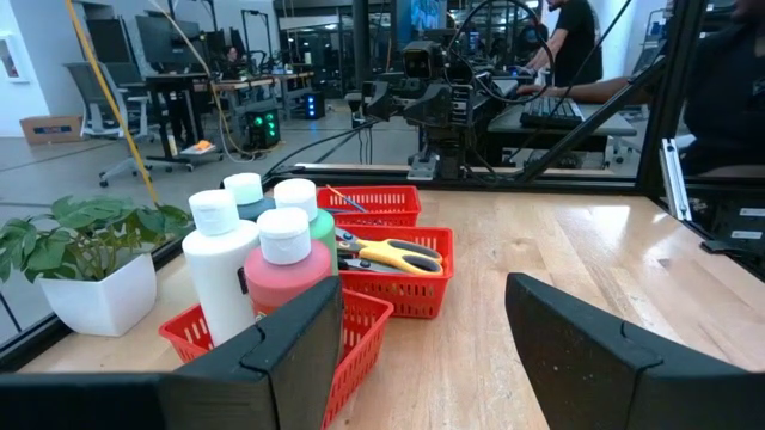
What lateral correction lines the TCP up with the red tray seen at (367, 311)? 0.026 metres to the left
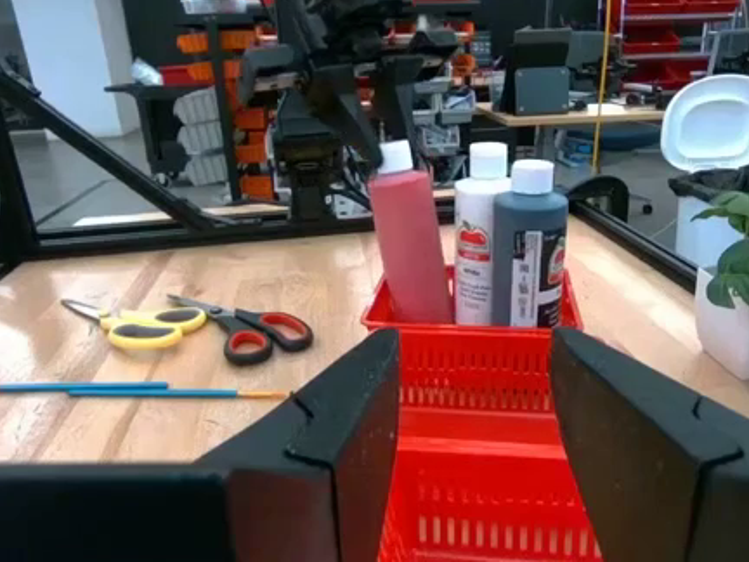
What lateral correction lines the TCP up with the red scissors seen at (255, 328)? 0.155 metres to the left
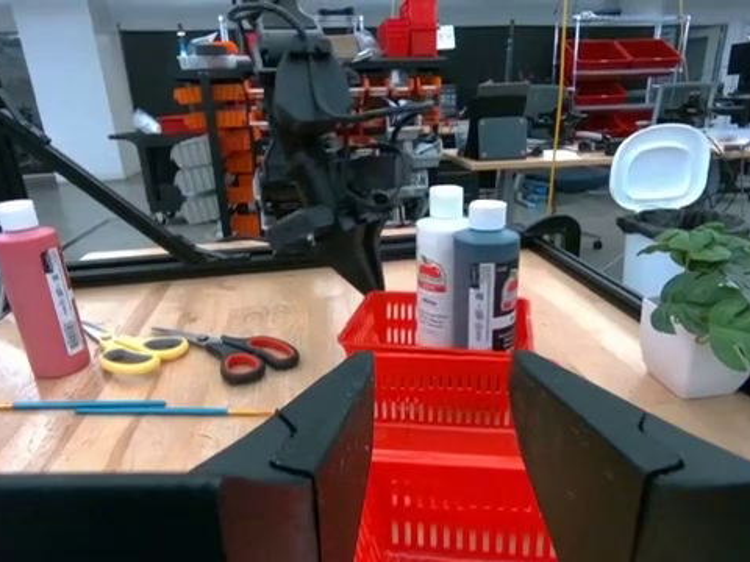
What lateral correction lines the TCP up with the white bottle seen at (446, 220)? 0.032 metres to the right
